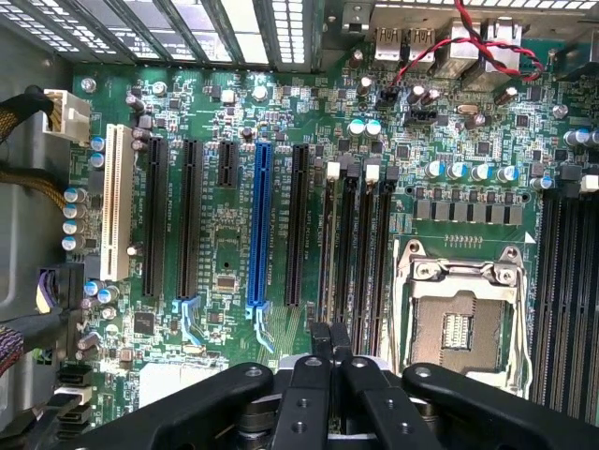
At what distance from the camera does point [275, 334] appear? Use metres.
Close to 0.215 metres.
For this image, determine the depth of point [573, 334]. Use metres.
Estimated at 0.208 metres.
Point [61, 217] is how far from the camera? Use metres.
The camera is 0.214 metres from point [61, 217].
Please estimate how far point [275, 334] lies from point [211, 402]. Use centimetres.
Around 12.8 centimetres.
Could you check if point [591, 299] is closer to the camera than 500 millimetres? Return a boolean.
true
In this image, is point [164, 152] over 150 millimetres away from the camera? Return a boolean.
true
